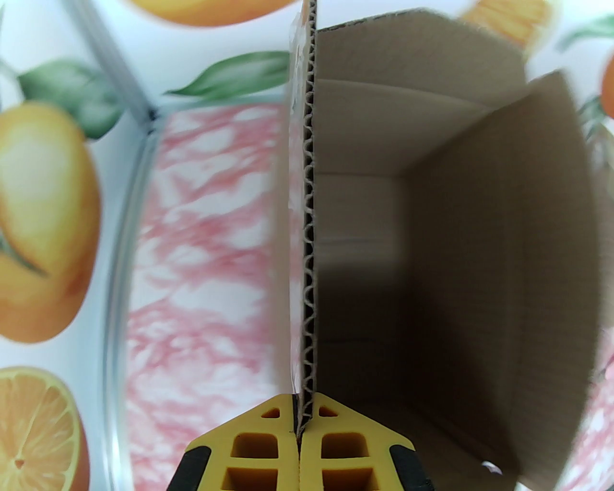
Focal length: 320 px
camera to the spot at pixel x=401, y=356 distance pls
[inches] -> 11.3 inches
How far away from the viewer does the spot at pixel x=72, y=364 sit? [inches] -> 12.8 inches
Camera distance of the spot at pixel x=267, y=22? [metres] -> 0.329 metres
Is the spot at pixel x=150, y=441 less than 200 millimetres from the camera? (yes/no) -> no
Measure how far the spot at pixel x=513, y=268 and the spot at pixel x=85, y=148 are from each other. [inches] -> 19.4 inches
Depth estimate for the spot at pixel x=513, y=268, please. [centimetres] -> 16.7 centimetres
